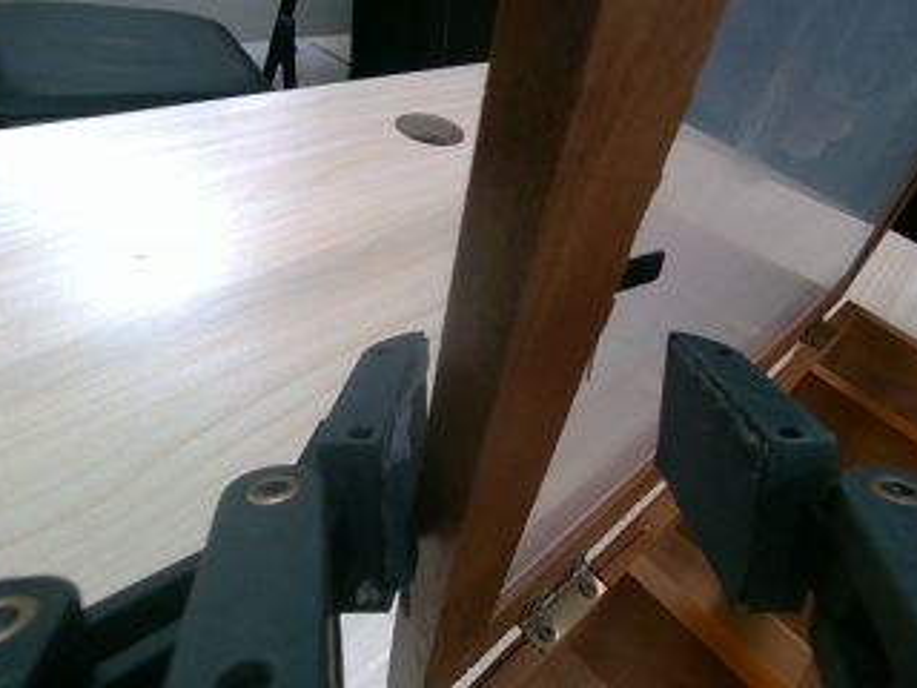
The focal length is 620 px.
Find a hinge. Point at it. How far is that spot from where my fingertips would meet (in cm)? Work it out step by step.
Where the fingertips would meet: at (537, 385), depth ≈ 11.4 cm
Hinge: at (557, 609), depth ≈ 13.6 cm
Ahead = object depth − fingertip depth = 13.6 − 11.4 = 2.2 cm
Right of the fingertips ≈ 0.6 cm
Down from the fingertips ≈ 5.1 cm
Total distance = √(ahead² + right² + down²) = √(2.2² + 0.6² + 5.1²) = 5.6 cm
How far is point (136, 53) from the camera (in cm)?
90.1
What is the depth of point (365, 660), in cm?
17.4
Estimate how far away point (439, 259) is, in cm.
32.3
